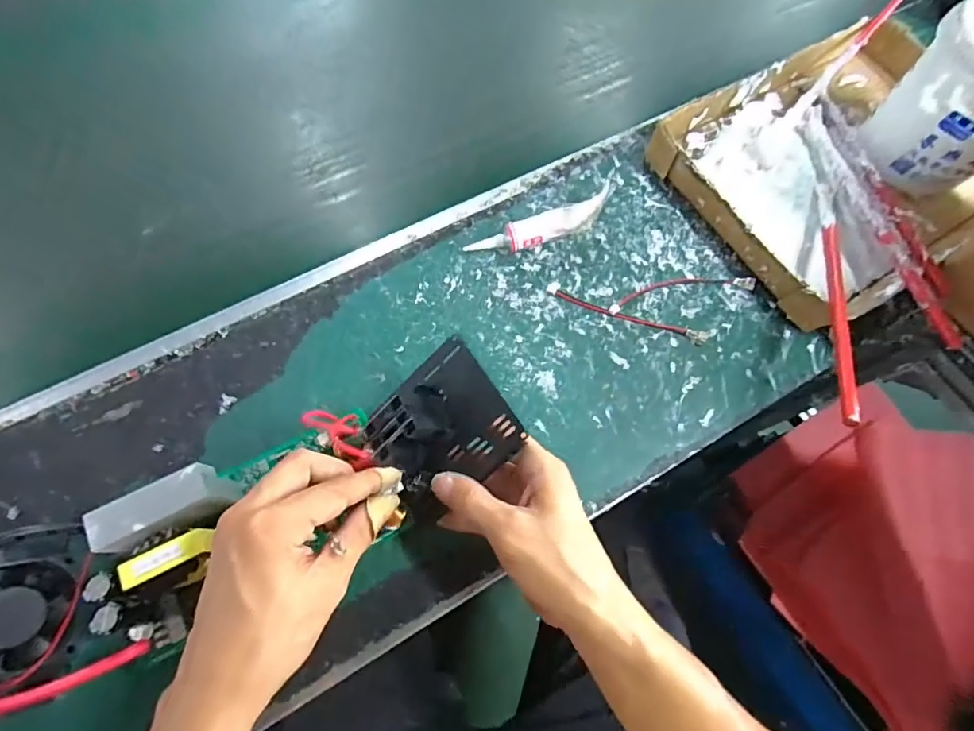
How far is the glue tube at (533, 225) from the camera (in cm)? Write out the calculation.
Opposite edges: (463, 251), (611, 189)
Real size ~ 13.6 cm
Size in the image = sqrt((611 - 463)**2 + (251 - 189)**2) = 160 px
Focal length ~ 490 px
Depth = focal length * real size / size in the image = 490 * 13.6 / 160 = 41.6 cm
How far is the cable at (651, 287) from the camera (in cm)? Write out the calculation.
Opposite edges: (609, 306), (755, 279)
Real size ~ 12.7 cm
Size in the image = sqrt((755 - 609)**2 + (306 - 279)**2) = 148 px
Depth = focal length * real size / size in the image = 490 * 12.7 / 148 = 42.0 cm
